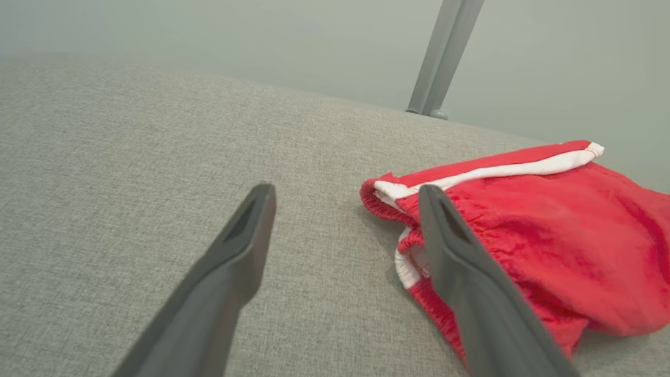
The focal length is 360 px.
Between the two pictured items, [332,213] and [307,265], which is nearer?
[307,265]

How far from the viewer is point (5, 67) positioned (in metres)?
0.34

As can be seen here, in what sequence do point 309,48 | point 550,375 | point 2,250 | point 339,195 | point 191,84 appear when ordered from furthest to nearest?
point 309,48
point 191,84
point 339,195
point 2,250
point 550,375

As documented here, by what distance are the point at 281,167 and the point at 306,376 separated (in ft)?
0.49

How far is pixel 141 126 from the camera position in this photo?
28.3 centimetres

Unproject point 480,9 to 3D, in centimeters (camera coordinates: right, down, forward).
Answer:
(25.9, -31.8, 61.3)

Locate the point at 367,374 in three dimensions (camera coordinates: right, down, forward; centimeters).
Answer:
(1.5, 8.7, 16.9)

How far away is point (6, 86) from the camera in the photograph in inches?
12.12

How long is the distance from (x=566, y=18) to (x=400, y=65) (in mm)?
301

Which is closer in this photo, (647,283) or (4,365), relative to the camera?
(4,365)

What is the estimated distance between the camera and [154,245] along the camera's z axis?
20.0 cm

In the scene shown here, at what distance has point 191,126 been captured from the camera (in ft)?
0.97

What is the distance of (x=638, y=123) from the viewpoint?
0.72 meters

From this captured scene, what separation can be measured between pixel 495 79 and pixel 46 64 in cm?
70.8

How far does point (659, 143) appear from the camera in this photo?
73.7 centimetres

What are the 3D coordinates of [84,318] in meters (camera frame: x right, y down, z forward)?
(-0.117, 0.061, 0.165)

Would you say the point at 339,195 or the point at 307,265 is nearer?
the point at 307,265

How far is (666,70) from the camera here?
0.65 metres

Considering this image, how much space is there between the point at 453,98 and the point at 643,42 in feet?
1.15

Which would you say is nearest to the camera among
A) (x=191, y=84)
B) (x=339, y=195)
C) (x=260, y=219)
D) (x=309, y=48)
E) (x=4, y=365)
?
(x=260, y=219)

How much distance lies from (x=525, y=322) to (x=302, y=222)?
0.17 m

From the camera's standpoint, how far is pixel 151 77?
0.36m

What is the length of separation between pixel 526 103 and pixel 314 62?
0.44 metres
